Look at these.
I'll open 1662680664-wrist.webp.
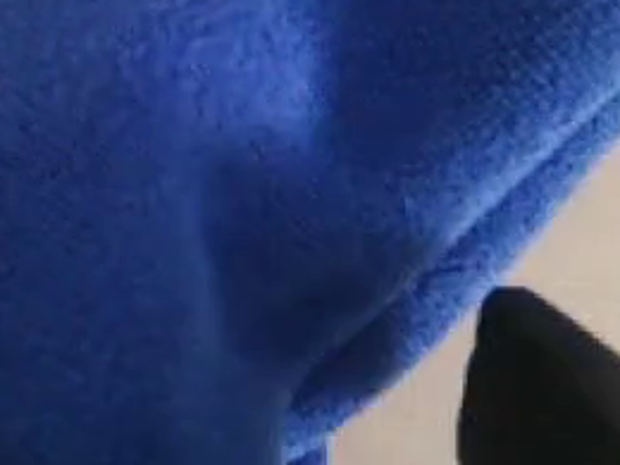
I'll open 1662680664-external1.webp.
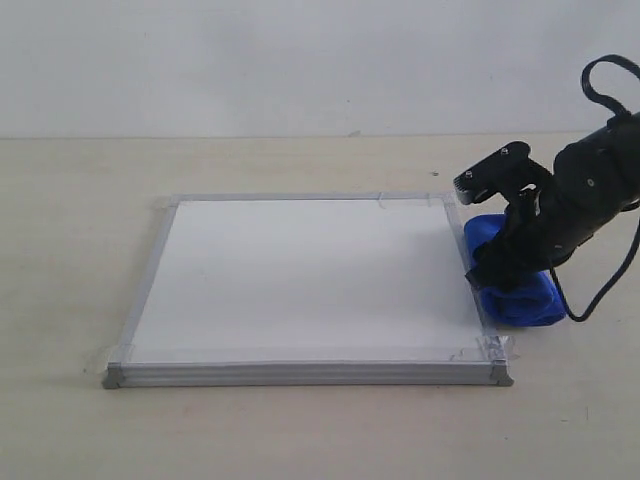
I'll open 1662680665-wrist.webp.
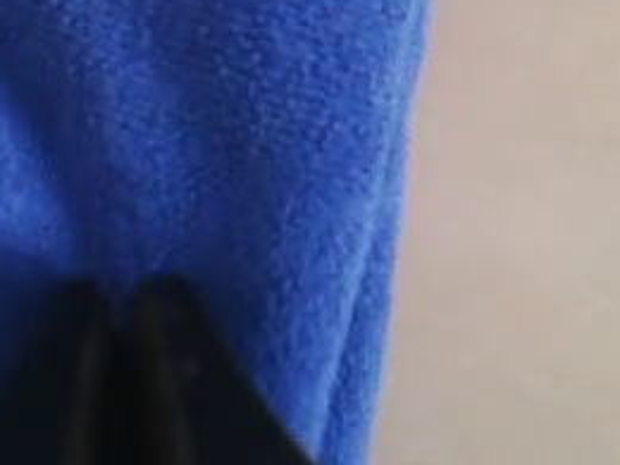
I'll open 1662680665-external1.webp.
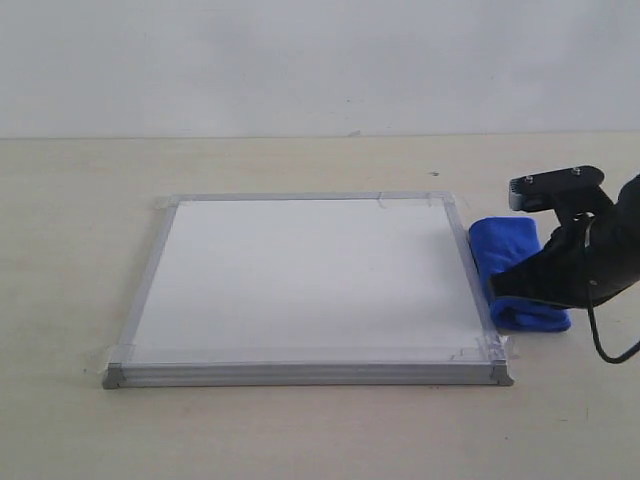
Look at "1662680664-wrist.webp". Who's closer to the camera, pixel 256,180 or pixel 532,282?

pixel 256,180

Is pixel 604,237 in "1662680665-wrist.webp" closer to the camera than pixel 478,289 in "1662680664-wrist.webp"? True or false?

false

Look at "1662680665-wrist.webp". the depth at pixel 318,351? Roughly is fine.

121 millimetres

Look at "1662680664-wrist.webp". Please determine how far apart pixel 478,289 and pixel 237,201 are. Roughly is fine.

27 millimetres

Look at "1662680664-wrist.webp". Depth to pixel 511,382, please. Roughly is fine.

112 millimetres

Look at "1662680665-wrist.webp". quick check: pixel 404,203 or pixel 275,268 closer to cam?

pixel 275,268

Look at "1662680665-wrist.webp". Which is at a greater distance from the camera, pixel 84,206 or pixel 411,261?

pixel 411,261

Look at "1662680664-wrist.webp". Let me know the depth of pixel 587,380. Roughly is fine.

103 millimetres

